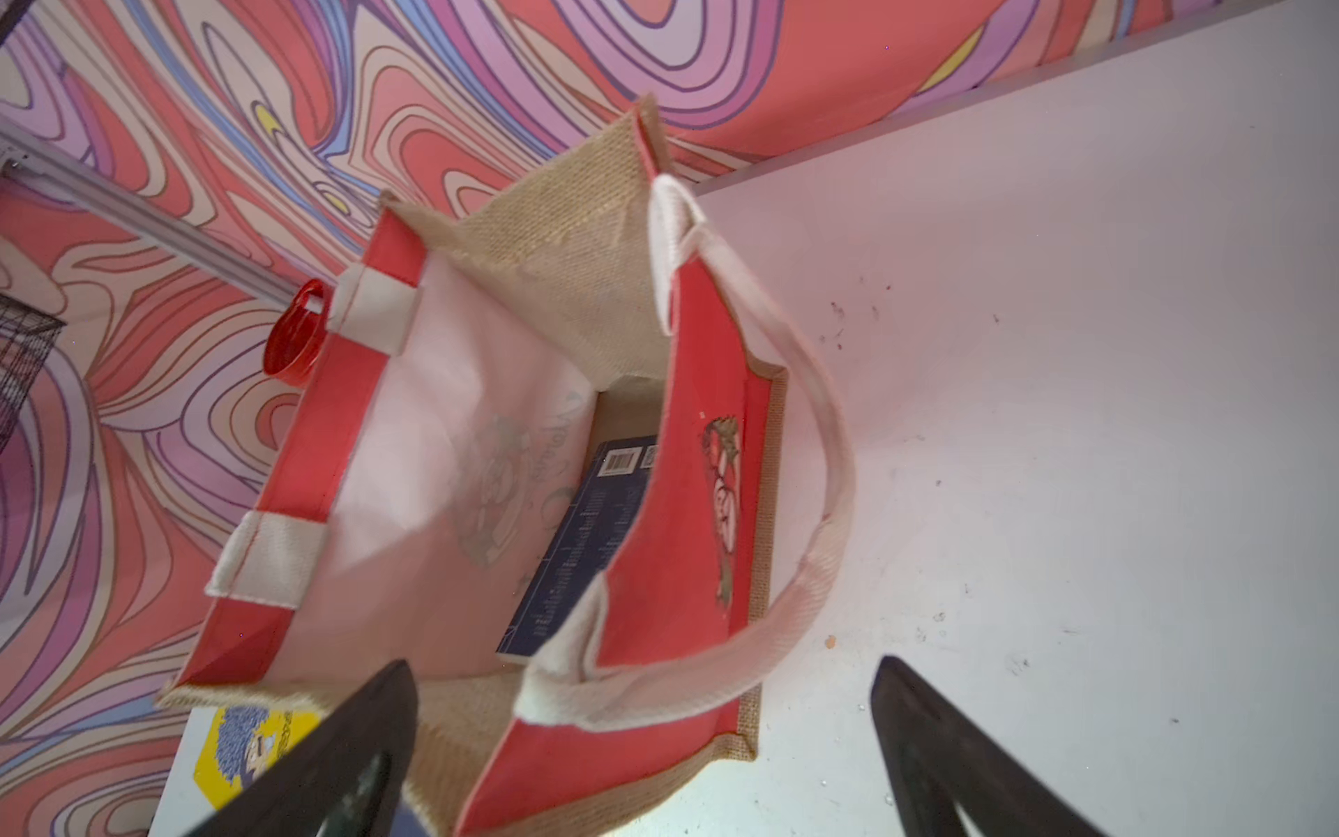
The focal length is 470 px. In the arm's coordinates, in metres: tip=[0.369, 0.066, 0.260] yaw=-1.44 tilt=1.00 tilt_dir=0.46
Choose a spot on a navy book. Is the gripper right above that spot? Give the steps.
Navy book: pixel (602, 513)
Going straight down, the gripper lands at: (743, 678)
Gap right in the picture ≈ -0.147 m
Gap up in the picture ≈ 0.103 m
Picture right, in the arm's axes = (cos(yaw), sin(yaw)) = (cos(-1.44), sin(-1.44)) = (0.130, -0.991)
Picture up, in the arm's axes = (-sin(yaw), cos(yaw)) = (0.991, 0.130)
Move = gap right * picture right + gap up * picture up = -0.147 * (0.130, -0.991) + 0.103 * (0.991, 0.130) = (0.083, 0.159) m
Target = tip + move = (0.369, 0.066) + (0.083, 0.159) = (0.452, 0.225) m
Distance to move = sqrt(0.083^2 + 0.159^2) = 0.179 m
Lined up (within 0.02 m)? 0.179 >= 0.02, so no
